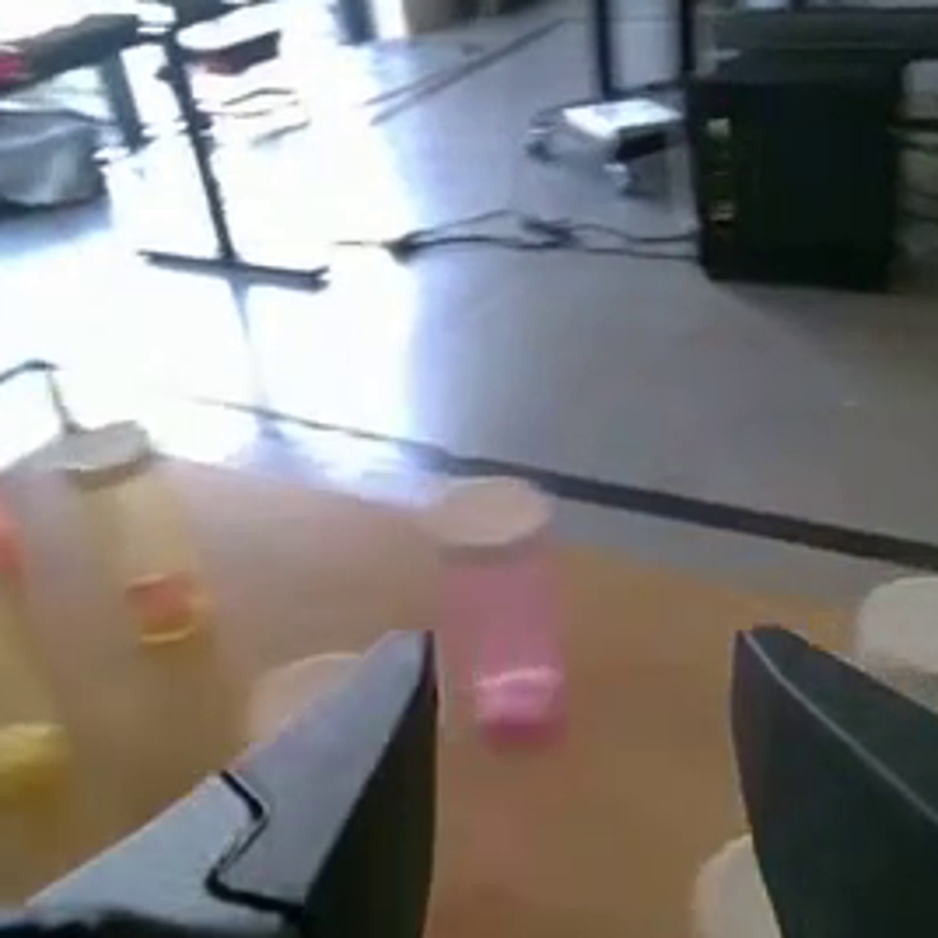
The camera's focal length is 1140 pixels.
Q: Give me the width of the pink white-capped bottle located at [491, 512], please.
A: Best guess: 2.7 cm.
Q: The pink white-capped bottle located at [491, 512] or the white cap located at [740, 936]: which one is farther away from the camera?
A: The pink white-capped bottle sits farther back.
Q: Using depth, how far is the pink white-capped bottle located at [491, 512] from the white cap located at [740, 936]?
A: I get 11.5 cm.
